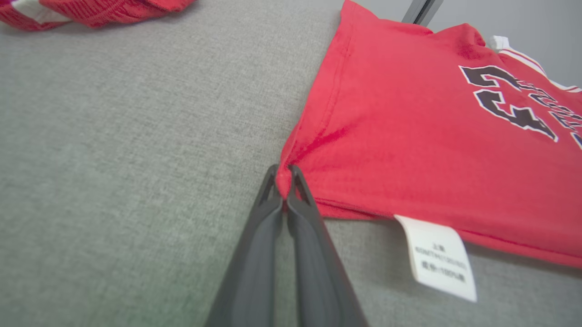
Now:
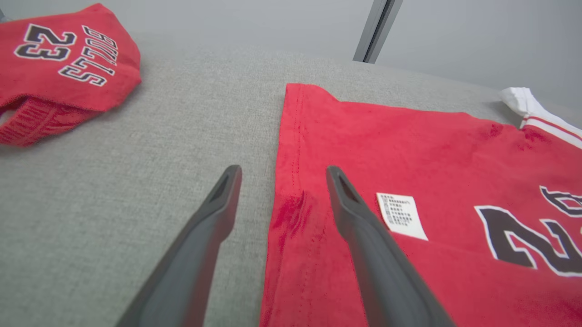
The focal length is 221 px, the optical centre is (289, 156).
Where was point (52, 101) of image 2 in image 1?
out of view
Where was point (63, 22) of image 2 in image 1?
out of view
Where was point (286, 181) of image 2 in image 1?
[338, 95]
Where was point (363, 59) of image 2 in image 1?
hidden
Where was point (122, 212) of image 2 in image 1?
[184, 90]
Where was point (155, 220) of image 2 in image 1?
[214, 101]
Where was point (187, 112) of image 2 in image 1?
[242, 29]
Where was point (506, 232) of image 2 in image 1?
moved
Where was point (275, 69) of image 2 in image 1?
[325, 15]
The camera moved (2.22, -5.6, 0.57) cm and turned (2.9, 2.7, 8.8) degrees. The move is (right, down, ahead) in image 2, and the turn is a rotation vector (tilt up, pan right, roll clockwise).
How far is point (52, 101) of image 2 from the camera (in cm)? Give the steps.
Match in image 1: out of view, so can't triangulate
Depth by eye ≈ 14.3 cm
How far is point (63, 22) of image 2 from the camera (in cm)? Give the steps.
Match in image 1: out of view, so can't triangulate
Depth by eye ≈ 16.8 cm
